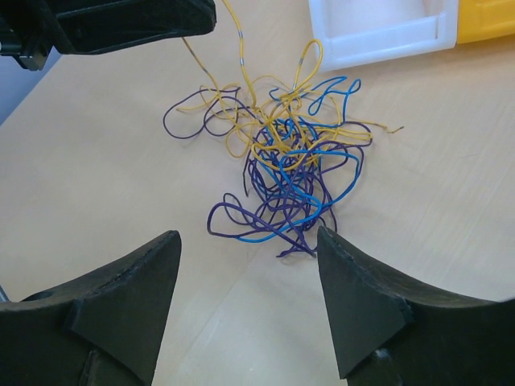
> Which way is the yellow bin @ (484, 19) from the gripper, left or right?
right
> How far away does the yellow bin sit from the point where this was shot?
~10.3 inches
